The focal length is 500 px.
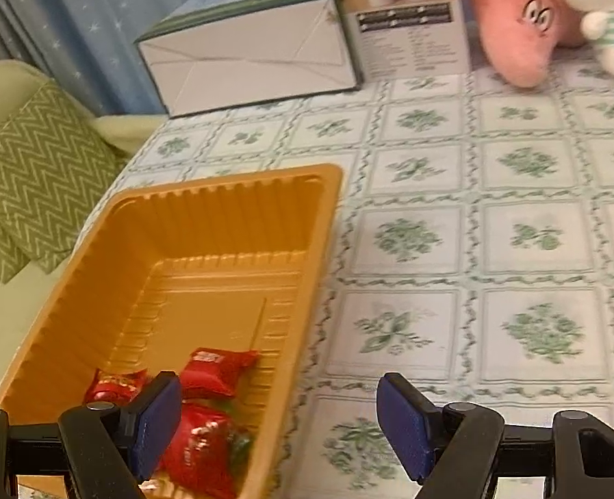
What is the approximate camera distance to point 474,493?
66 mm

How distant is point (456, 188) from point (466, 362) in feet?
0.545

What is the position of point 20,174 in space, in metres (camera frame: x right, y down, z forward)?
(-0.684, -0.184, 1.091)

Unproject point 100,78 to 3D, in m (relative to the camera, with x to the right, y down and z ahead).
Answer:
(-0.593, -0.503, 1.354)

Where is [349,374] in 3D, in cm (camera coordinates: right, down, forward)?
(2.8, 8.0, 32.3)

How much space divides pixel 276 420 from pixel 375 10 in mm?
476

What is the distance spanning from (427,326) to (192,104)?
47.2 cm

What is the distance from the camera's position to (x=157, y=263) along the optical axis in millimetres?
456

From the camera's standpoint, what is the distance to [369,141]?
50.7cm

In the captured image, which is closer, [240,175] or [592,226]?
[592,226]

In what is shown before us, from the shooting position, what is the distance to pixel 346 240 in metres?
0.413

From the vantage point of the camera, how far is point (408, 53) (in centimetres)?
56.8

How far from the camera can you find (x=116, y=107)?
1.380 m

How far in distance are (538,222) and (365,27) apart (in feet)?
1.061

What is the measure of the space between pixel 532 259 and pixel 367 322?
0.128m

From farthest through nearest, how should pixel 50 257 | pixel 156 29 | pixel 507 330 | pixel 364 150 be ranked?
pixel 50 257
pixel 156 29
pixel 364 150
pixel 507 330

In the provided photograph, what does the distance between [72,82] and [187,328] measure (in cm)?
124.4

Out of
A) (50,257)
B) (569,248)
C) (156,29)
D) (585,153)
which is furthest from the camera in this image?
(50,257)

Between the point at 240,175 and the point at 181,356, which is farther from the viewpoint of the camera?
the point at 240,175

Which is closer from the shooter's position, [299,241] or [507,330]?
[507,330]

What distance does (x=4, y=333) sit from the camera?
996mm

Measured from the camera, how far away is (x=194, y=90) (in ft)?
2.119

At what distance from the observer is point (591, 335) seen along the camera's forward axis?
0.286 meters
